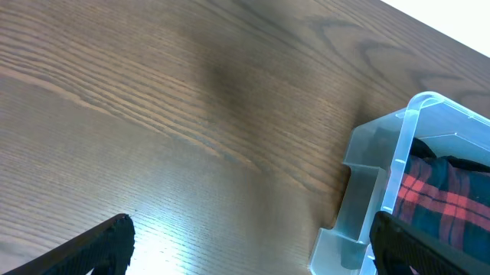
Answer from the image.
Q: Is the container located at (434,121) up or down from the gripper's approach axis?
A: Down.
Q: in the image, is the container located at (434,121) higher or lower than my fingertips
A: Higher.
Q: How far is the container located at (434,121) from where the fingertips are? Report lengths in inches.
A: 12.5 inches.
